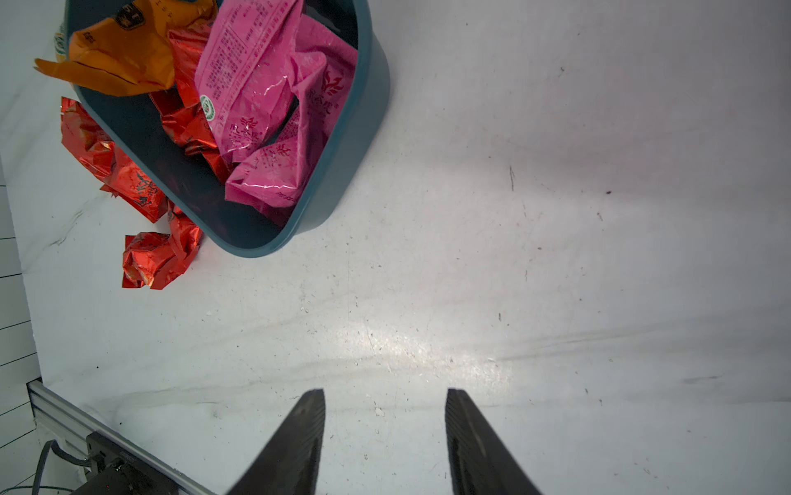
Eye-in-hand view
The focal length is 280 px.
Before approaching the orange-yellow tea bag at (119,62), how far must I move horizontally and vertically to be lined up? Left: 17.5 centimetres and up: 10.8 centimetres.
What forward advance puts the fingertips level with the orange-yellow tea bag at (119,62)? 14.5 centimetres.
